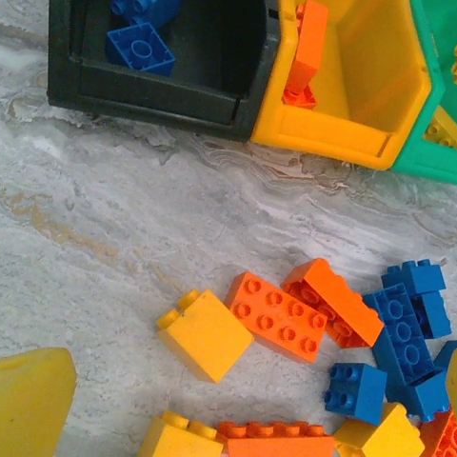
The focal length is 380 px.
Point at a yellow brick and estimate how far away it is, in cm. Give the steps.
Location: (205, 335)
Edges: (182, 311), (233, 364)
Size in pixels = √((233 − 182)² + (364 − 311)²) = 74 px
Physical size ≈ 3.9 cm
Distance = focal length × physical size ÷ size in pixels = 380 × 3.9 ÷ 74 = 20.0 cm
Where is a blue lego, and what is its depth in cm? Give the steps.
Location: (357, 389)
Edges: (329, 385), (383, 397)
Size in pixels = √((383 − 329)² + (397 − 385)²) = 55 px
Physical size ≈ 3.5 cm
Distance = focal length × physical size ÷ size in pixels = 380 × 3.5 ÷ 55 = 24.2 cm
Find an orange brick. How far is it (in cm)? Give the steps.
Location: (285, 324)
Edges: (228, 291), (319, 344)
Size in pixels = √((319 − 228)² + (344 − 291)²) = 105 px
Physical size ≈ 6.4 cm
Distance = focal length × physical size ÷ size in pixels = 380 × 6.4 ÷ 105 = 23.2 cm
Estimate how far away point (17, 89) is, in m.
0.224
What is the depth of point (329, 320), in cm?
25.6
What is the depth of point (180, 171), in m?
0.252
